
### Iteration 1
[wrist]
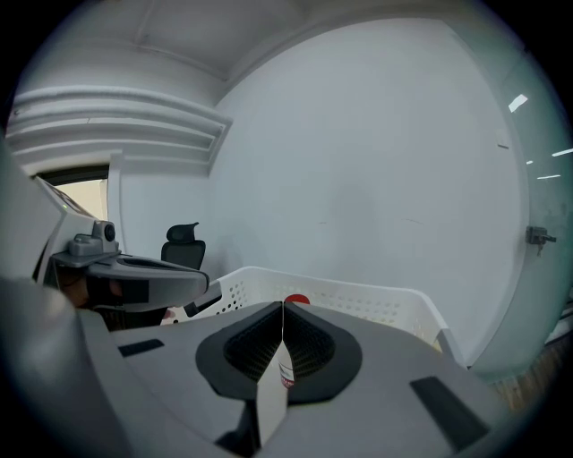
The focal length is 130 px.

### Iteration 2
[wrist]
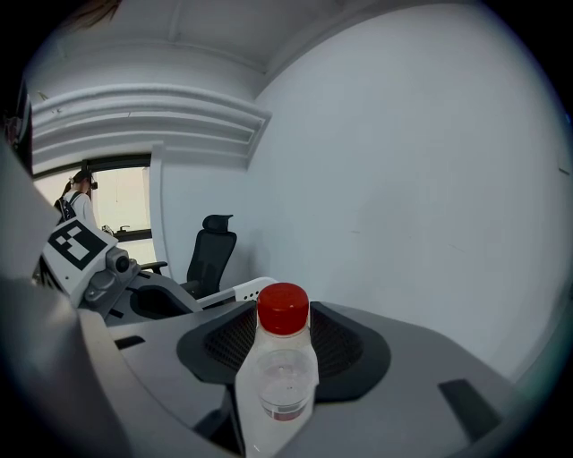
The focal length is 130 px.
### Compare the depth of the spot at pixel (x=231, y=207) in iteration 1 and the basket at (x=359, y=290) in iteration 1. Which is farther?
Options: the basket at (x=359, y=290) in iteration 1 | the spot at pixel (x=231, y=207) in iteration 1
the spot at pixel (x=231, y=207) in iteration 1

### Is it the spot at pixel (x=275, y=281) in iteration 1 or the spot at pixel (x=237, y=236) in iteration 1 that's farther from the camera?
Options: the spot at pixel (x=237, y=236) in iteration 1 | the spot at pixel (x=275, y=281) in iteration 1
the spot at pixel (x=237, y=236) in iteration 1

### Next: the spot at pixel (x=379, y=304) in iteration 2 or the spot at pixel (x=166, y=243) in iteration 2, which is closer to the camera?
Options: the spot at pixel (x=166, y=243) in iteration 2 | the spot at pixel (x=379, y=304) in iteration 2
the spot at pixel (x=379, y=304) in iteration 2

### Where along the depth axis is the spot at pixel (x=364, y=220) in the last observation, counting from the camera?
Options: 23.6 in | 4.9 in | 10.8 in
23.6 in

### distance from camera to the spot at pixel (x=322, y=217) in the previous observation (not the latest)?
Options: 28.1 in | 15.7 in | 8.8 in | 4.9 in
28.1 in

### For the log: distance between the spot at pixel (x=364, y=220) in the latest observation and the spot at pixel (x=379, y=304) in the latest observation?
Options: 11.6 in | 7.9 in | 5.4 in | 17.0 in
17.0 in

